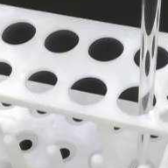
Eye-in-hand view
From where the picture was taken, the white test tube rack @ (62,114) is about 29.9 cm away.
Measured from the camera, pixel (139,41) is 32.0 cm away.
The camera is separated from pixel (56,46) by 34.4 cm.
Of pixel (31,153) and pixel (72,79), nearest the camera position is pixel (72,79).
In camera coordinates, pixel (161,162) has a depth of 34.9 cm.
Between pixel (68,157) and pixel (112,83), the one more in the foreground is pixel (112,83).
